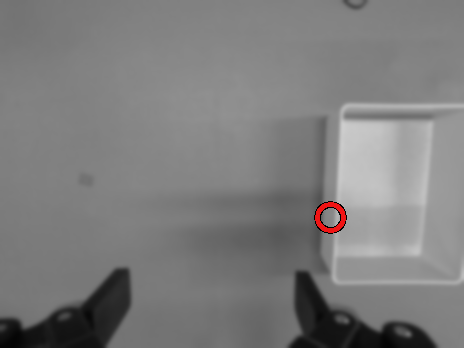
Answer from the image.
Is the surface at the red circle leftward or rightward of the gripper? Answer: Right.
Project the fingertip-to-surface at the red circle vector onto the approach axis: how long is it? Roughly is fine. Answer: 36 cm.
